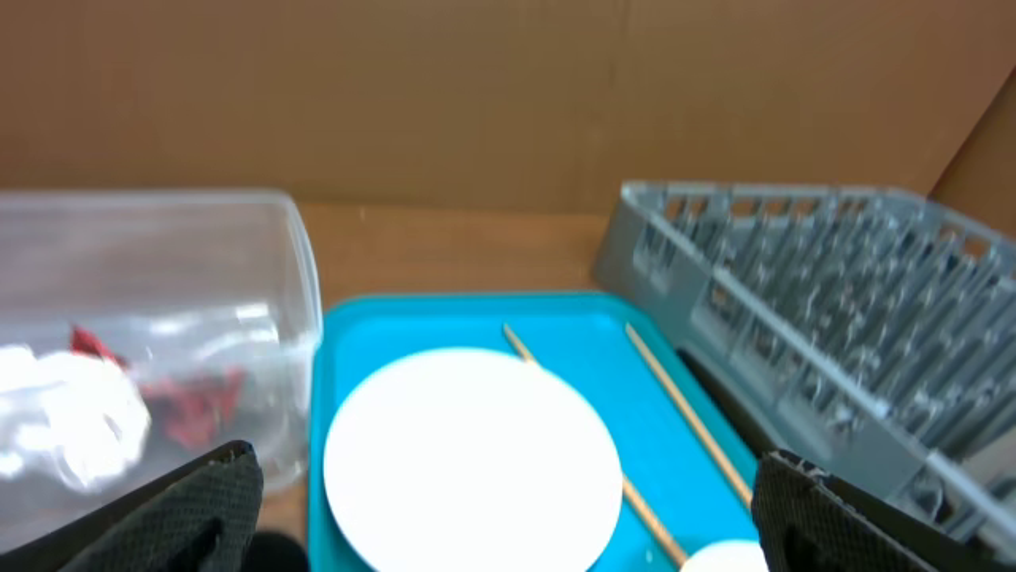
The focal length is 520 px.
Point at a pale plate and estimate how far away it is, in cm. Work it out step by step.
Location: (473, 466)
Edge pixels: (324, 459), (618, 459)
Size in the image = 618 - 324 = 294 px
Actual size ≈ 18.4 cm
Distance from the camera = focal length × actual size / size in the image = 520 × 18.4 / 294 = 32.5 cm
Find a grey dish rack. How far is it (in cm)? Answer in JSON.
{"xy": [738, 247], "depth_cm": 60.6}
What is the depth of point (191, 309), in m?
0.403
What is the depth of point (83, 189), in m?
0.540
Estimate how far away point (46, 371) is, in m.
0.281
